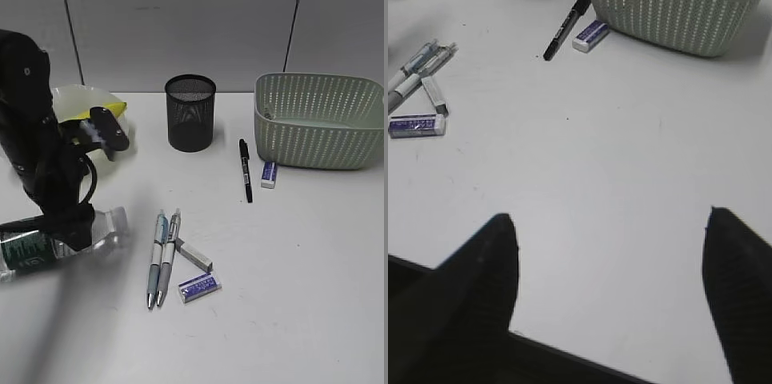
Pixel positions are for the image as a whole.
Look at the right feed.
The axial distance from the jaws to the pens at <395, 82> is thirty-six centimetres.
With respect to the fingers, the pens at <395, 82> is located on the left.
